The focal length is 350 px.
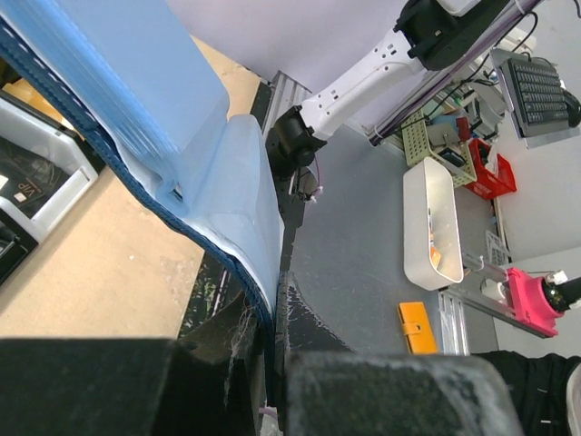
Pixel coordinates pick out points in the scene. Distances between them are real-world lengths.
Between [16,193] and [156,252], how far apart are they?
0.609 feet

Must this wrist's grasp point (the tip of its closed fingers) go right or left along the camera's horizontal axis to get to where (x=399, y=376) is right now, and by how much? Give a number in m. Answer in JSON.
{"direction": "right", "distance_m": 0.018}

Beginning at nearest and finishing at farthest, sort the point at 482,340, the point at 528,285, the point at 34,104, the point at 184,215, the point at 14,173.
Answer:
the point at 184,215 → the point at 14,173 → the point at 34,104 → the point at 528,285 → the point at 482,340

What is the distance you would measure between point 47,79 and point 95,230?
1.601ft

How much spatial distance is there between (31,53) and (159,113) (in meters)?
0.024

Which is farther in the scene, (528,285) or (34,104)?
(528,285)

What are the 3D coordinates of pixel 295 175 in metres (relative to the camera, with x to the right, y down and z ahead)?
(0.001, -0.094, 0.737)

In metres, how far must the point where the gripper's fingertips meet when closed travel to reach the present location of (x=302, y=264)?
0.506

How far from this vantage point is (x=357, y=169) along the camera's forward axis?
2.843 feet

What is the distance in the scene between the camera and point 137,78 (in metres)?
0.074

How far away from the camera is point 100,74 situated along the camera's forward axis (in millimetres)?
65

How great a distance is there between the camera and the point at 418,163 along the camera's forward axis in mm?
948

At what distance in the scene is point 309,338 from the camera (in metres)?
0.079

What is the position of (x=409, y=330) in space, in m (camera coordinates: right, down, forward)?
(0.228, 0.216, 0.698)

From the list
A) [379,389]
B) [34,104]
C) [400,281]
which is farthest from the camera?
[400,281]

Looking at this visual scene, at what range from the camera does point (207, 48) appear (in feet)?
2.580

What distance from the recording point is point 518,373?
985mm

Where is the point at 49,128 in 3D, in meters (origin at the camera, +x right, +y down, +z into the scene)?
(-0.309, -0.116, 0.438)

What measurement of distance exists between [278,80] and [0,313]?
711 mm

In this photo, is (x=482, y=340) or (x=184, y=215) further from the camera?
(x=482, y=340)

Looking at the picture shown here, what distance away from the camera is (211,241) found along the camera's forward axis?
0.087 meters

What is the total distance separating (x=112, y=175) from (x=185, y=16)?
45.6 centimetres

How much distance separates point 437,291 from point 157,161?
0.847m

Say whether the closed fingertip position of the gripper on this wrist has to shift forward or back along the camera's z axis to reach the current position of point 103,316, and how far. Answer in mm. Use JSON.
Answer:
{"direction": "forward", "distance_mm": 303}

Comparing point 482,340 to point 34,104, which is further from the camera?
point 482,340

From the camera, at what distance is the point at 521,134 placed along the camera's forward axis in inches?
25.07

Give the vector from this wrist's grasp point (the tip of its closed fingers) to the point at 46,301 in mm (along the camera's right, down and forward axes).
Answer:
(-295, 73, 278)
